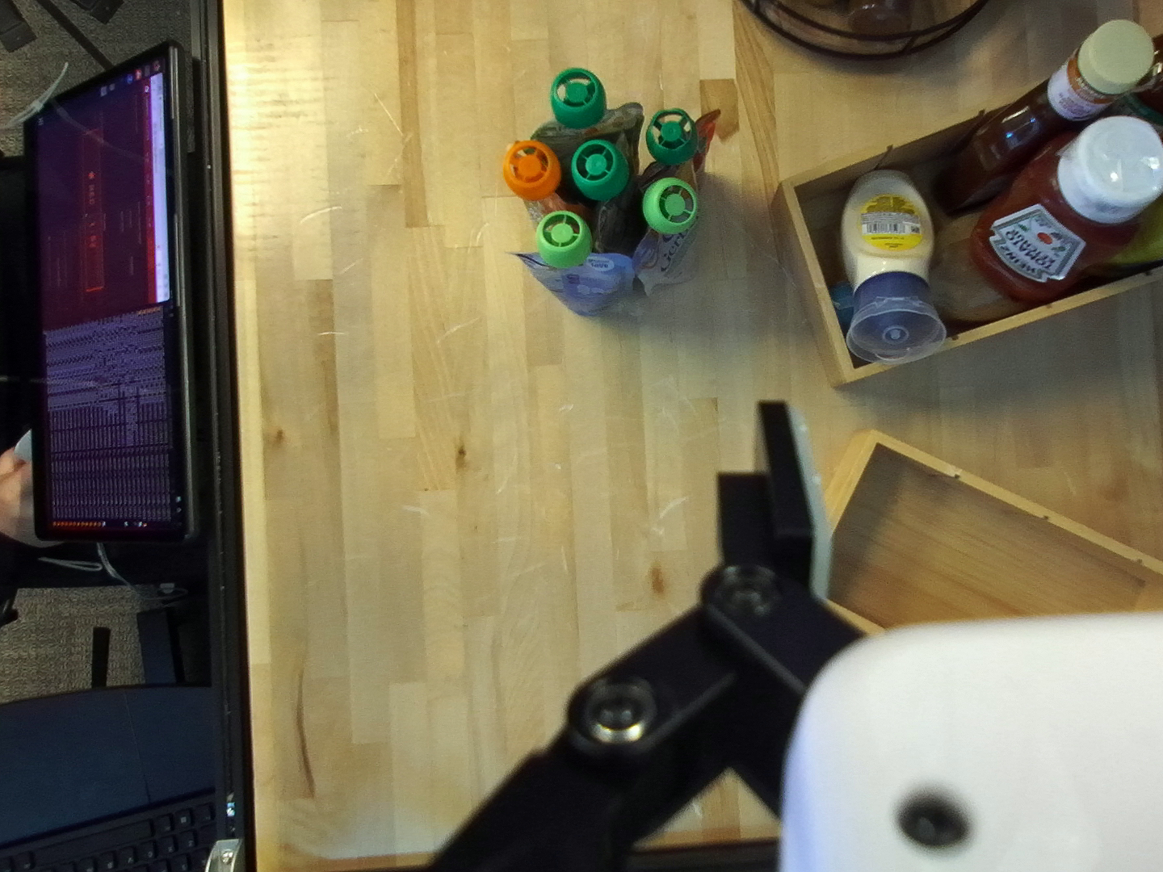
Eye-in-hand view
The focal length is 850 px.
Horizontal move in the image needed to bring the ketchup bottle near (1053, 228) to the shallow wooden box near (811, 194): left.
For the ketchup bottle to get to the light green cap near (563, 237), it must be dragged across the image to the left.
